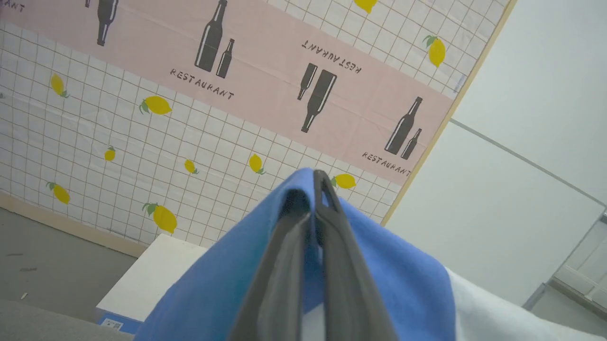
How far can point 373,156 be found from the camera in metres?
0.732

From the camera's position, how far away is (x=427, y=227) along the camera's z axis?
105.5 centimetres

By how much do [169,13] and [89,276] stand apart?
32.19 inches

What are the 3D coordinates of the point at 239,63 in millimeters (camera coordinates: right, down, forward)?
(-169, -266, 625)

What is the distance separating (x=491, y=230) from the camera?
108.5 centimetres

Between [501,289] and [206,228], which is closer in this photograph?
[206,228]

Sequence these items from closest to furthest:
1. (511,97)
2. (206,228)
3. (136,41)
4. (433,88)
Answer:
(136,41) < (433,88) < (206,228) < (511,97)

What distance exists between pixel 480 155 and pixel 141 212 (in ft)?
4.319

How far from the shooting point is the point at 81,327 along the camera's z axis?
0.305 m

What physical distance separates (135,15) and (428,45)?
2.565 feet

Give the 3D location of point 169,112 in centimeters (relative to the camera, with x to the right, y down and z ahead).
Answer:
(-37.8, -13.8, 65.6)

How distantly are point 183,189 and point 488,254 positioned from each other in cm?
142.9

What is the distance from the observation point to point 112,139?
67.1 centimetres

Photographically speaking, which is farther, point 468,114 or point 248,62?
point 468,114

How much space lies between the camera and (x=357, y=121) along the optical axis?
694 millimetres

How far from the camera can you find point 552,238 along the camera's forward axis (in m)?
1.128

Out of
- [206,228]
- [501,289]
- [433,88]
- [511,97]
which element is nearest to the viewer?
[433,88]

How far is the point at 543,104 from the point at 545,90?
60mm

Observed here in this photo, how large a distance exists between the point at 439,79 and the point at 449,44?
0.316ft

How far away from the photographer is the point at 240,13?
0.586 m

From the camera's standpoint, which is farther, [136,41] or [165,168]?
[165,168]

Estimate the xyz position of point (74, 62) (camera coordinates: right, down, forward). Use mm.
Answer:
(-615, -268, 597)

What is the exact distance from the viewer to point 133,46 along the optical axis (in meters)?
0.595
